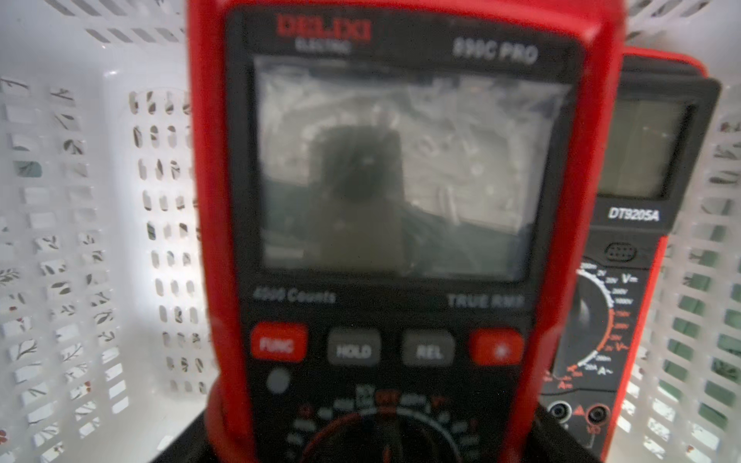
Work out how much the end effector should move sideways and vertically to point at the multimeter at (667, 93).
4.4 inches right and 3.4 inches up.
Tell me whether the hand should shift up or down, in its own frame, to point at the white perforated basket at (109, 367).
The gripper should go down.
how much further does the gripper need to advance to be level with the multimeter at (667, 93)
1.8 inches forward.
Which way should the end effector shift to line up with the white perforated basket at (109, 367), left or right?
From what I can see, left.
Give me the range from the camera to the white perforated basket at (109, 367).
It's roughly 5.6 inches from the lens.
